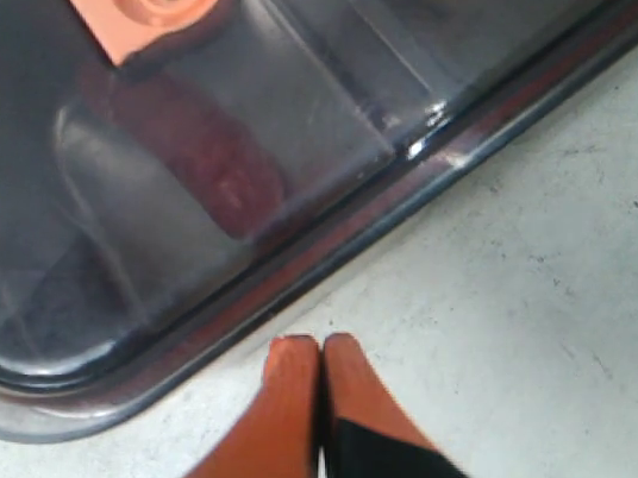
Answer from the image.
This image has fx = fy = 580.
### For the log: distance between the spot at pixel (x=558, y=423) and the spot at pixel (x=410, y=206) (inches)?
3.4 in

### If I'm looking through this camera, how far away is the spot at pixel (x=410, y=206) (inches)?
4.8 in

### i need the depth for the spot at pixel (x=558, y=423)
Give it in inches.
6.5 in

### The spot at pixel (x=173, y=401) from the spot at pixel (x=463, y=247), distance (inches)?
4.2 in

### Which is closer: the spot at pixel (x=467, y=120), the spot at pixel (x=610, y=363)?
the spot at pixel (x=467, y=120)

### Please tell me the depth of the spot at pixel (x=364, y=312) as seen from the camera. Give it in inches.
7.3 in

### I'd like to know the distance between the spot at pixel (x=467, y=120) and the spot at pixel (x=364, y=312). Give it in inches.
3.2 in

